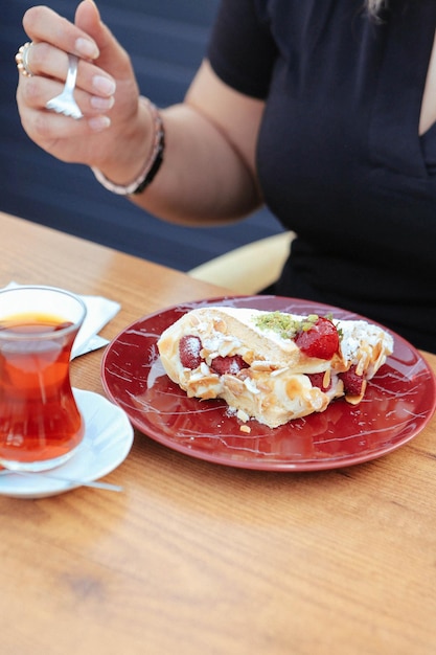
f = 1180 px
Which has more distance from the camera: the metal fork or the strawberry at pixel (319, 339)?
The metal fork

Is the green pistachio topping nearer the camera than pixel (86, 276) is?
Yes

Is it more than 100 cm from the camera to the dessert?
No

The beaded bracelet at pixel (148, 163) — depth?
Approximately 99.7 cm

